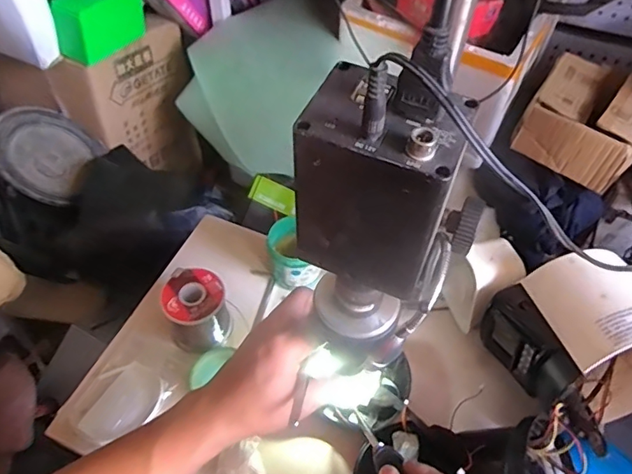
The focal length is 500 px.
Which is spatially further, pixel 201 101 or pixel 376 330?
pixel 201 101

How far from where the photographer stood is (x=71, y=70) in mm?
934

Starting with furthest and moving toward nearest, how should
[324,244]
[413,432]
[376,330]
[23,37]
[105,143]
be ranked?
[105,143], [23,37], [413,432], [376,330], [324,244]

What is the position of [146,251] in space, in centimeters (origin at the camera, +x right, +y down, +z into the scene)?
(-28.4, 2.5, 85.3)

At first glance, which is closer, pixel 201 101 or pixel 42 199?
pixel 42 199

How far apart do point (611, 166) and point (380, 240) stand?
2.603ft

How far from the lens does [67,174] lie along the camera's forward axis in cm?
93.8

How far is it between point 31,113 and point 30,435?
556mm

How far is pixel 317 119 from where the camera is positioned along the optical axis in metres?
0.20

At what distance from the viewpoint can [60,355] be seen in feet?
2.65

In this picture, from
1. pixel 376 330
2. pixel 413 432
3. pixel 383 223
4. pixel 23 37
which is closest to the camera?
pixel 383 223

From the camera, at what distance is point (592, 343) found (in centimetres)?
40.2

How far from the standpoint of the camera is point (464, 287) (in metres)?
0.51

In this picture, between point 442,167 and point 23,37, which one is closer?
point 442,167

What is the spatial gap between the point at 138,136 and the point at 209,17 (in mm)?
283

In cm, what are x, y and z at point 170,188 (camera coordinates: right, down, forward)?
(-25.0, -8.3, 87.1)

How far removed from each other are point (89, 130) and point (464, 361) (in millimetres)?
830

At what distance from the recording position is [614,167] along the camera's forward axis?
33.57 inches

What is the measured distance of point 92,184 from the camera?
0.89m

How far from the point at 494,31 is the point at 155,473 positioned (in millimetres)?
929

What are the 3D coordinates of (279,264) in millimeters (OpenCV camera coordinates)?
(-39, 30, 545)

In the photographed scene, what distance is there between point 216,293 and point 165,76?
0.71 meters

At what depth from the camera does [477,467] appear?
441 mm
